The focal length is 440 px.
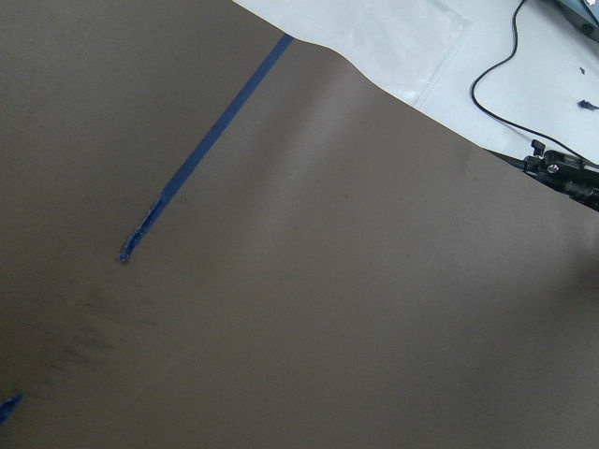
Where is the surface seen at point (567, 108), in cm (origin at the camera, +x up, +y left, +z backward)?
(16.1, -36.5, -59.2)

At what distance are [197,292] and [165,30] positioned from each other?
0.239m

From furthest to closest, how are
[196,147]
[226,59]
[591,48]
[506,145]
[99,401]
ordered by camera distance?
[591,48], [506,145], [226,59], [196,147], [99,401]

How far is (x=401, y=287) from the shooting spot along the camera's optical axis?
348 millimetres

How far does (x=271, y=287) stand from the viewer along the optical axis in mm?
330

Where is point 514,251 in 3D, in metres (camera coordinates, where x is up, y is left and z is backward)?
(-0.021, -0.186, -0.378)

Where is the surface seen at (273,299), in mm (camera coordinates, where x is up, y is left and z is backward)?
(-55, 20, -327)

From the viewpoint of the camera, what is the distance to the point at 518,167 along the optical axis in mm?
503

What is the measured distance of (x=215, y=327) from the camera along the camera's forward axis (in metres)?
0.313

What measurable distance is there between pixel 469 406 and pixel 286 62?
327 millimetres

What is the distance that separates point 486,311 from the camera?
1.163 ft

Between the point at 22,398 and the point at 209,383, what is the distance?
11.8 cm

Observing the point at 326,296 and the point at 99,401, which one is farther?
the point at 326,296

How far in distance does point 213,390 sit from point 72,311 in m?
0.112

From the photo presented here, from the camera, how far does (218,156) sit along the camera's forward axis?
35.8 cm

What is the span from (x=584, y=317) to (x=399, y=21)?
0.429 meters

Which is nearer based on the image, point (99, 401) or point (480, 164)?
point (99, 401)

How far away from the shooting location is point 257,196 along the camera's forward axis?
35.2cm

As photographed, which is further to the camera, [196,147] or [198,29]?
[198,29]

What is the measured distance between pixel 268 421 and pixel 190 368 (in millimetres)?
65

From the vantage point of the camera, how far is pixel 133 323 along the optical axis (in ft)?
0.999

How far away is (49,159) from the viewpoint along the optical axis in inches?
13.08

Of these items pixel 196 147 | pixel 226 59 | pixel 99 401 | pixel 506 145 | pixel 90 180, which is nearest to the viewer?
pixel 99 401
